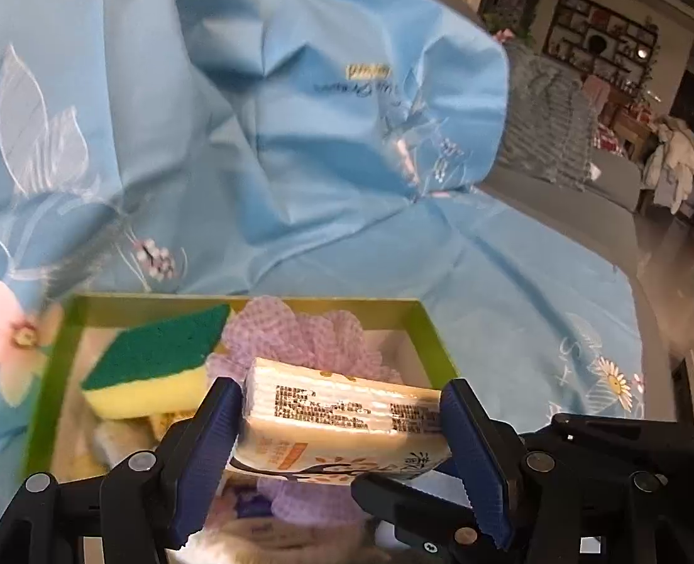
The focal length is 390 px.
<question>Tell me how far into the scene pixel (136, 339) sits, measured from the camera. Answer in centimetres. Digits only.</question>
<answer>20.8</answer>
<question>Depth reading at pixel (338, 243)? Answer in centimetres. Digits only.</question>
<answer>48.8</answer>
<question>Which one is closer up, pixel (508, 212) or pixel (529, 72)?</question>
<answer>pixel (508, 212)</answer>
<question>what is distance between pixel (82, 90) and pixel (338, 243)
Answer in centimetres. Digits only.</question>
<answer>35.3</answer>
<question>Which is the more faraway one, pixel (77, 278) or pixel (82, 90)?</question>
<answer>pixel (77, 278)</answer>
